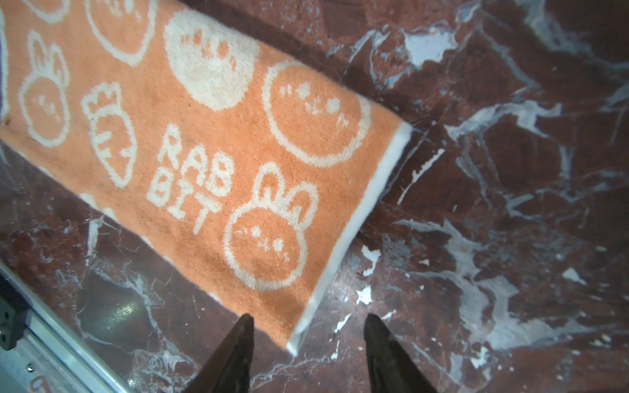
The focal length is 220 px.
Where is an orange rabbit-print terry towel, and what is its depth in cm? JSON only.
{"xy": [237, 159], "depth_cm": 12.1}
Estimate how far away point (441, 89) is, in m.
0.10
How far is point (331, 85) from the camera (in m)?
0.10
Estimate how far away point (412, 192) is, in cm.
11.4
